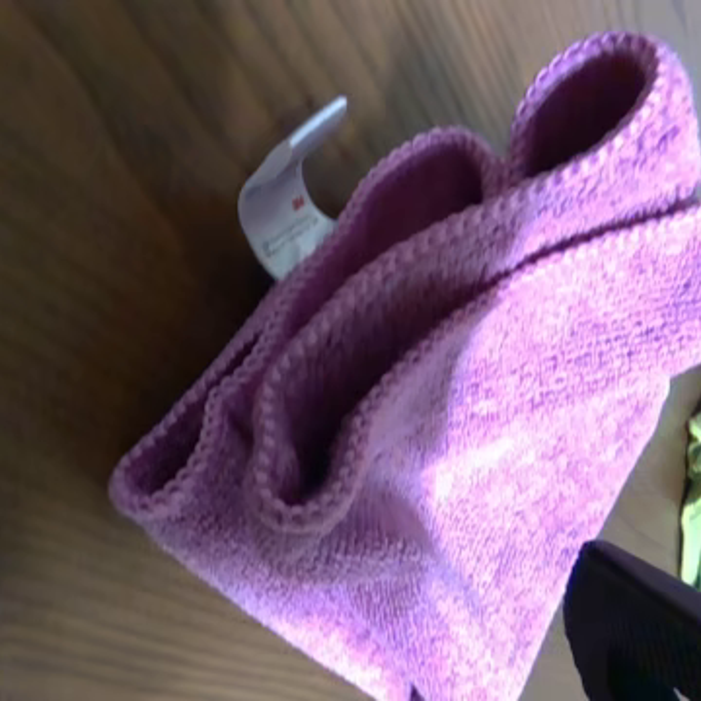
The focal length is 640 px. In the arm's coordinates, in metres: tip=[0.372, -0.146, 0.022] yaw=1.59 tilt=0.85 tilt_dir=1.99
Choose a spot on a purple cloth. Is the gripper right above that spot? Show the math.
Purple cloth: at (470, 279)
Spot straight below the gripper: (200, 546)
Error right in the picture ≈ 0.038 m
Error up in the picture ≈ 0.043 m
Picture right, in the arm's axes = (cos(yaw), sin(yaw)) = (cos(1.59), sin(1.59)) = (-0.019, 1.000)
Picture up, in the arm's axes = (-sin(yaw), cos(yaw)) = (-1.000, -0.019)
Move = error right × picture right + error up × picture up = 0.038 × (-0.019, 1.000) + 0.043 × (-1.000, -0.019) = (-0.044, 0.037) m
Goal = tip + move = (0.372, -0.146) + (-0.044, 0.037) = (0.328, -0.109) m
Distance to move = √((-0.044)² + 0.037²) = 0.057 m
Lined up (within 0.02 m)? 0.057 ≥ 0.02, so no
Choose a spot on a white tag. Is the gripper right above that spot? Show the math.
White tag: at (289, 226)
Spot straight below the gripper: (200, 546)
Error right in the picture ≈ 0.040 m
Error up in the picture ≈ 0.053 m
Picture right, in the arm's axes = (cos(yaw), sin(yaw)) = (cos(1.59), sin(1.59)) = (-0.019, 1.000)
Picture up, in the arm's axes = (-sin(yaw), cos(yaw)) = (-1.000, -0.019)
Move = error right × picture right + error up × picture up = 0.040 × (-0.019, 1.000) + 0.053 × (-1.000, -0.019) = (-0.054, 0.039) m
Goal = tip + move = (0.372, -0.146) + (-0.054, 0.039) = (0.318, -0.107) m
Distance to move = √((-0.054)² + 0.039²) = 0.067 m
Lined up (within 0.02 m)? 0.067 ≥ 0.02, so no
